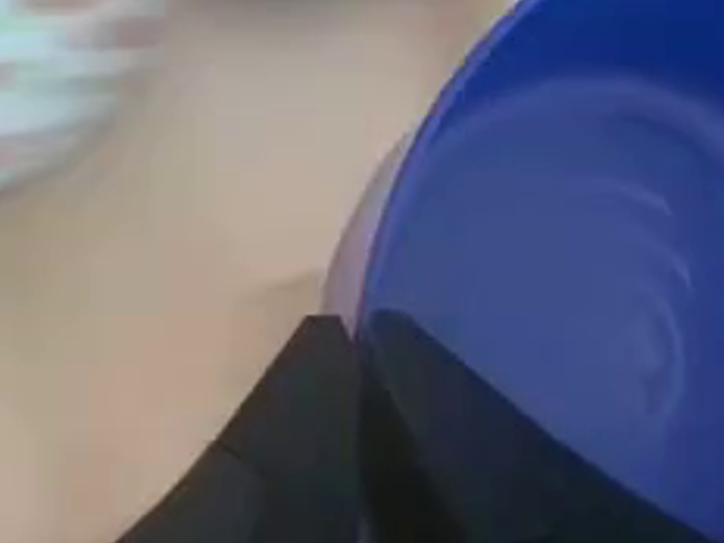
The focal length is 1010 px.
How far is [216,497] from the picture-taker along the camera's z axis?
0.218ft

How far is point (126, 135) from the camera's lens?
25.3cm

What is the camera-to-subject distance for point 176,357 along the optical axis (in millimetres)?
262

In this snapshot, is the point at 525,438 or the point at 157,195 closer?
the point at 525,438

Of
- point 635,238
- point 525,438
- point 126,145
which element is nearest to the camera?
point 525,438

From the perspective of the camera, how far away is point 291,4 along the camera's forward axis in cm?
26.6

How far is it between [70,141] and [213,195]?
0.062 metres

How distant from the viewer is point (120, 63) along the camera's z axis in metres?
0.208

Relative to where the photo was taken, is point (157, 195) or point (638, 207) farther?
point (157, 195)

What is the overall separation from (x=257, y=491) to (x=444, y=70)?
0.751 feet

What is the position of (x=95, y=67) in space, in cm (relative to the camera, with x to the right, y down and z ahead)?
(-5.7, -4.3, 20.7)

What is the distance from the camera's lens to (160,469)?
0.263 meters

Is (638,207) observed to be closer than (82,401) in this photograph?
Yes

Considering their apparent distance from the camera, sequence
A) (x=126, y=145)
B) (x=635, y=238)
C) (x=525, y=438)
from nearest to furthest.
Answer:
(x=525, y=438) → (x=635, y=238) → (x=126, y=145)

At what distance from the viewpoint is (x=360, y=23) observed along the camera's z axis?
0.896ft

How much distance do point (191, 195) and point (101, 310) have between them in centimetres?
3.8

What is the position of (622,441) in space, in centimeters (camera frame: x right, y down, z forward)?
(3.8, 2.5, 15.6)

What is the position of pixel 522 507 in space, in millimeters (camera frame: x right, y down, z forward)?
(10, 15, 68)

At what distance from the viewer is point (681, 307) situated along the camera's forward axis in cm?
16.0

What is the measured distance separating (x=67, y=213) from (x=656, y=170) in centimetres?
15.1

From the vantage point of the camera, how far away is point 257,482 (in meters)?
0.069

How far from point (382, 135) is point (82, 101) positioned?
97mm

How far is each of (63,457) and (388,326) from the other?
0.575ft
